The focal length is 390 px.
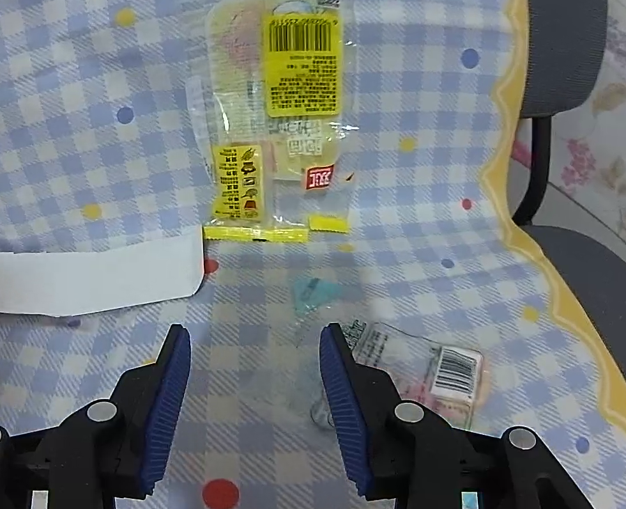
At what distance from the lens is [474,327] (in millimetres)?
221

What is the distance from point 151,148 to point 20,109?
0.098 metres

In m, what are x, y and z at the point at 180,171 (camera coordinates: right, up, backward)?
(-0.092, 0.059, -0.262)

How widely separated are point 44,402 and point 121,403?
0.138 m

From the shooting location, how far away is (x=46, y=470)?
5.7cm

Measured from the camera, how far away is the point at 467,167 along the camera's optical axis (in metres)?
0.297

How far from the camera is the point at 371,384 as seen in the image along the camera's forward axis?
0.093 metres

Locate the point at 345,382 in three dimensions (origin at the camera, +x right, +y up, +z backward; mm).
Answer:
(9, -32, -95)

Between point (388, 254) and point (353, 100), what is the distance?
4.23 inches

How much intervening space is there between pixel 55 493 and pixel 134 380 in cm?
4.1

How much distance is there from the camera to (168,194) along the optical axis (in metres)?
0.270

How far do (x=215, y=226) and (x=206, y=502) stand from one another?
0.185 meters

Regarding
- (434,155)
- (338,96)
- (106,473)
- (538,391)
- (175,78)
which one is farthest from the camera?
(434,155)

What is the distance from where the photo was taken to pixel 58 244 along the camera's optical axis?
0.878ft

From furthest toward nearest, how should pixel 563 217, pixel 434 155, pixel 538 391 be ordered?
pixel 563 217
pixel 434 155
pixel 538 391

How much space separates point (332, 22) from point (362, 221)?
0.480 feet

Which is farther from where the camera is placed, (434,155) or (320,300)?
(434,155)

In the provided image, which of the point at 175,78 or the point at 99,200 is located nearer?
the point at 175,78

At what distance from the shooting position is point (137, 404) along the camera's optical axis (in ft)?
0.258

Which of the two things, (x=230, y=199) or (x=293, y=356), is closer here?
(x=293, y=356)

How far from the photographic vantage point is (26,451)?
0.061 meters

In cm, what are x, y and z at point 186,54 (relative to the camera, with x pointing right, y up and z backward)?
(-7.4, 12.2, -20.9)

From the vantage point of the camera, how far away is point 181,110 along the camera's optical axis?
0.233 m
